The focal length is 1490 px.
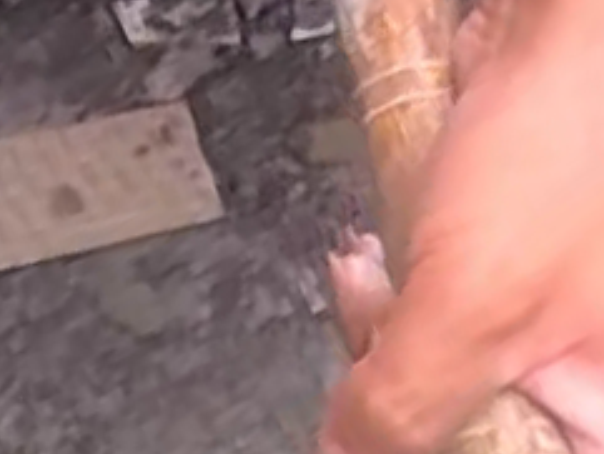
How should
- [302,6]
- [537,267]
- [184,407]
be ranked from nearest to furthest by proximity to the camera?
[537,267], [184,407], [302,6]

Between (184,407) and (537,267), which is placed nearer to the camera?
(537,267)

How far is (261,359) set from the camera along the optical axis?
62.8cm

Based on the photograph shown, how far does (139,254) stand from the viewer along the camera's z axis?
640 millimetres

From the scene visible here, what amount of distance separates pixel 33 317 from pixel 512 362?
37.2 centimetres

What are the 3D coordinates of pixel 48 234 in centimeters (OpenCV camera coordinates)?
(-10.7, 0.3, 62.9)

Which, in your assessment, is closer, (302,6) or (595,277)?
(595,277)

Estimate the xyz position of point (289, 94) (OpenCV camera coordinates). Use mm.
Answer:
(-6, -59, 661)

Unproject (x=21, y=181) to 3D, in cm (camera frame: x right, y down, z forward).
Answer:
(-12.1, -1.9, 63.8)

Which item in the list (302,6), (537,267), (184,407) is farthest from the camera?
(302,6)

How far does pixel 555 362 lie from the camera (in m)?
0.301

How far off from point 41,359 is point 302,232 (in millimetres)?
123

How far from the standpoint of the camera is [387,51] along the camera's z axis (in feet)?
1.128

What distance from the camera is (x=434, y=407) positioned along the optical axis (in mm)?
298

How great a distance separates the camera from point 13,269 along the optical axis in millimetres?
629

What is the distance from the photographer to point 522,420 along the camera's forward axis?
0.305 meters

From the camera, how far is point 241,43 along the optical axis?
67.1cm

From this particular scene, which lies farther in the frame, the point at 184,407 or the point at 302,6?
the point at 302,6

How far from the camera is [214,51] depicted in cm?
66.9

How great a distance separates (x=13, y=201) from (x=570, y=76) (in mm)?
381

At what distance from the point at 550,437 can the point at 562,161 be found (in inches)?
2.17

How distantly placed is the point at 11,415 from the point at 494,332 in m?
0.361

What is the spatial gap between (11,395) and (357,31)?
0.323 metres
